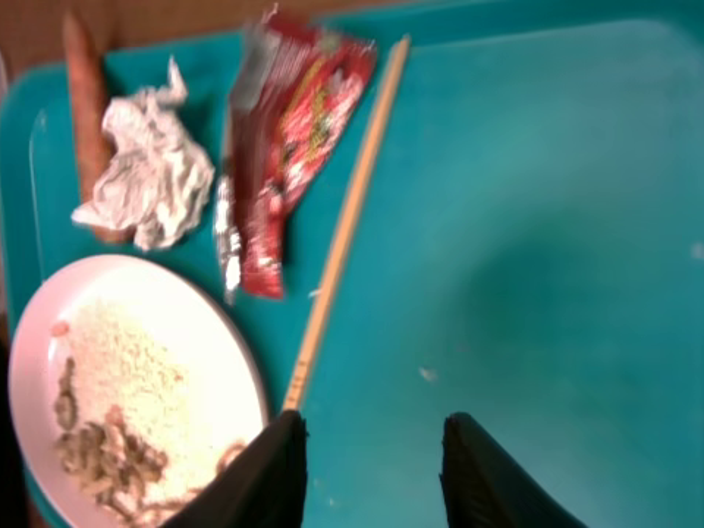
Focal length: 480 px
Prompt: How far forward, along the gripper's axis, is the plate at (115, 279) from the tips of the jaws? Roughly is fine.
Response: ~7 inches.

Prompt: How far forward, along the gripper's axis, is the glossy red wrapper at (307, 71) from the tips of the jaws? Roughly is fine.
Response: ~6 inches.

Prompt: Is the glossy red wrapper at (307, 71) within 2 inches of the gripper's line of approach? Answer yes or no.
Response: No.

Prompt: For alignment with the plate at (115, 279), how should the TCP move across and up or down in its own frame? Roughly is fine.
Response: Left: 6 inches; down: 2 inches.

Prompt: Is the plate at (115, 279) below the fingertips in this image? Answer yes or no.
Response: No.

